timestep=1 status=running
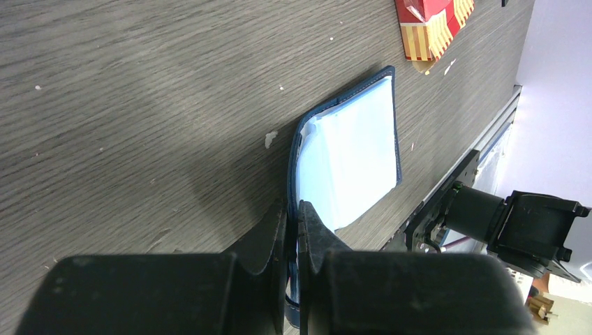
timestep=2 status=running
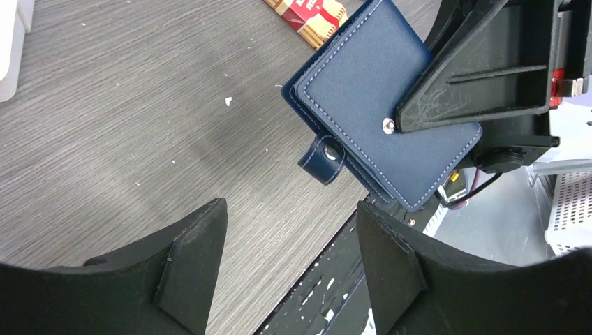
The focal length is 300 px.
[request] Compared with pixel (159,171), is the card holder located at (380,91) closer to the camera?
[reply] yes
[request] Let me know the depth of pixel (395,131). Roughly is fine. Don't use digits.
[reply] seventeen centimetres
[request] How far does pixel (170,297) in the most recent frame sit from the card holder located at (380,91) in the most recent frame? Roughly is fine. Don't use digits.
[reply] thirteen centimetres
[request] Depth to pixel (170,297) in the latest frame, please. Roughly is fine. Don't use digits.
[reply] eight centimetres
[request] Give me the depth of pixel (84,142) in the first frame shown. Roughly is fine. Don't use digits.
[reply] ten centimetres
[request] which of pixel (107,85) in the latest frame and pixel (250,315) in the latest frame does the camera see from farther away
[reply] pixel (250,315) in the latest frame
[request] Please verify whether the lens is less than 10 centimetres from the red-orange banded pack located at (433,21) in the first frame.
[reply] no
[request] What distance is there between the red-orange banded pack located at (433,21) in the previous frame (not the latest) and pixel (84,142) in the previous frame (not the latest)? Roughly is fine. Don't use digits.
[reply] twenty-two centimetres
